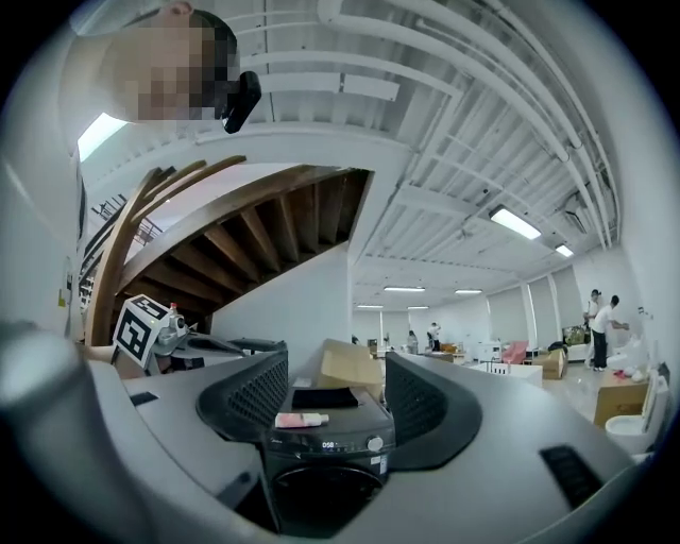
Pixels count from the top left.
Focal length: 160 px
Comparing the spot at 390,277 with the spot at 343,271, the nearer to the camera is the spot at 343,271.
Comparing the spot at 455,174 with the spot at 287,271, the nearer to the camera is the spot at 455,174.
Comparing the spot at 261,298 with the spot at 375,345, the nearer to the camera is the spot at 261,298.
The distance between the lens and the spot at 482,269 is 3.21 m.
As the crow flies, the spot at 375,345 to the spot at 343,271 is 4.74 m.
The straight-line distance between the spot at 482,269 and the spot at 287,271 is 4.43 m.
